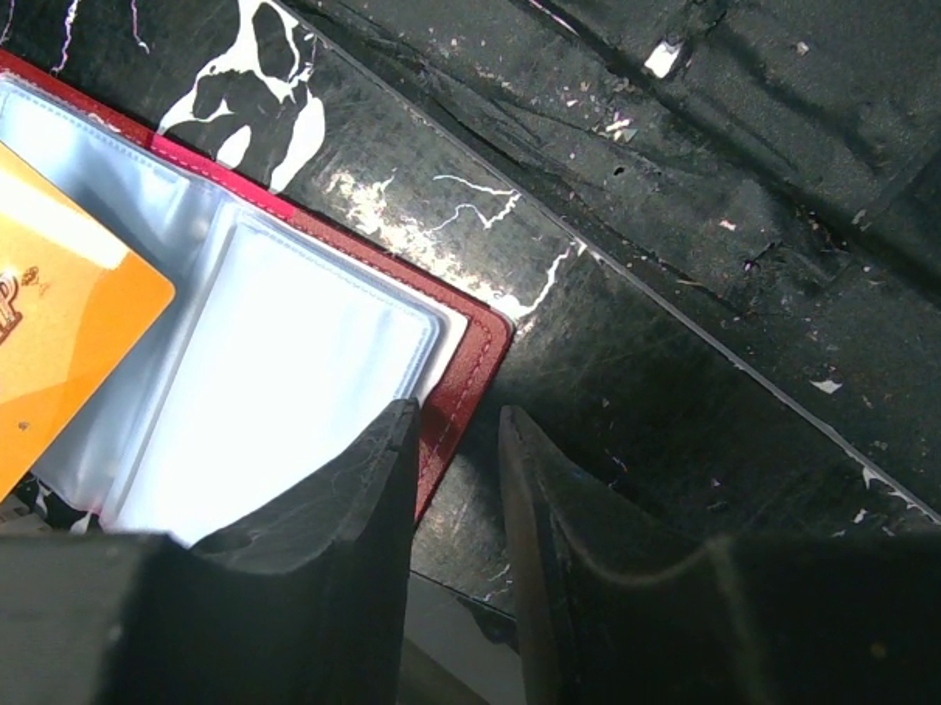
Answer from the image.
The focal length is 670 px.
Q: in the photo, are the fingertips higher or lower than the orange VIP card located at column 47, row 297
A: lower
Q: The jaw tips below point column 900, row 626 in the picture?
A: no
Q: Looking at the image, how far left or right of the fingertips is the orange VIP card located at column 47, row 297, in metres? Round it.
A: left 0.09
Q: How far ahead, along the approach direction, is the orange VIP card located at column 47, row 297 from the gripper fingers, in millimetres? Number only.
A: 24
